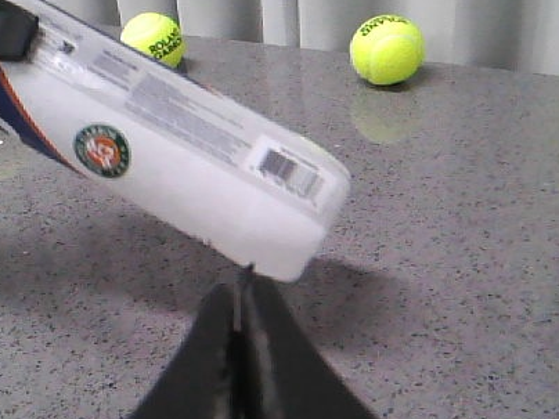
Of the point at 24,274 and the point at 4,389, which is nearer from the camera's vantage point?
the point at 4,389

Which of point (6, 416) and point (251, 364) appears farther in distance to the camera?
point (6, 416)

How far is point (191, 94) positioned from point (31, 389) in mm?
187

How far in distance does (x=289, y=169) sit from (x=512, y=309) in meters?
0.17

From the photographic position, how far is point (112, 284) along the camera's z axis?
44.6 centimetres

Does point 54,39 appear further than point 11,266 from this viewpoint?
No

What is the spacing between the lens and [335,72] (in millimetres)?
710

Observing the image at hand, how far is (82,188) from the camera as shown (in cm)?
54.5

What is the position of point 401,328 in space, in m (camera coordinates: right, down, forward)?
(0.069, 0.067, 0.403)

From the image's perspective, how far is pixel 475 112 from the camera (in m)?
0.61

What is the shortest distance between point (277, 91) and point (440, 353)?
36.3 centimetres

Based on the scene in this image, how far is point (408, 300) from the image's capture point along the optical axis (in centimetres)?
42.1

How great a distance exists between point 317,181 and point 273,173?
0.070 feet

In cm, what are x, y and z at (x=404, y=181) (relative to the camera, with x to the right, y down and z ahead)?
(9.5, -2.2, 52.9)

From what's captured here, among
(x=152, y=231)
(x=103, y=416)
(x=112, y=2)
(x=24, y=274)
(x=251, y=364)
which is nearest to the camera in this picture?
(x=251, y=364)

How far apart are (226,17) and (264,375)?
30.37 inches

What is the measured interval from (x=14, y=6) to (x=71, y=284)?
0.20m

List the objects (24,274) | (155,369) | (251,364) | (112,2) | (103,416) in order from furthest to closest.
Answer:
(112,2)
(24,274)
(155,369)
(103,416)
(251,364)

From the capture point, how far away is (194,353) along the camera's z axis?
90 mm

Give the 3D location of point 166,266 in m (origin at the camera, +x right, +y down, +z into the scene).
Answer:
(-0.076, 0.038, 0.458)

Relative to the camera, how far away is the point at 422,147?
571 mm

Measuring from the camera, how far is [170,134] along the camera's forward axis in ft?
1.04

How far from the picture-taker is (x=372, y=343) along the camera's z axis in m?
0.40
